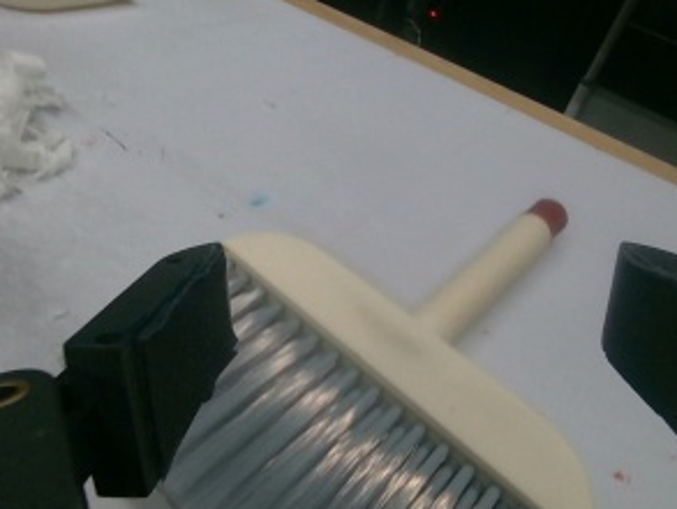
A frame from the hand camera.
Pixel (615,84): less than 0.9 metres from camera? no
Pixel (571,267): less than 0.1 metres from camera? no
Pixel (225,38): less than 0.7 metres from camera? yes
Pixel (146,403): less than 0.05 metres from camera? no
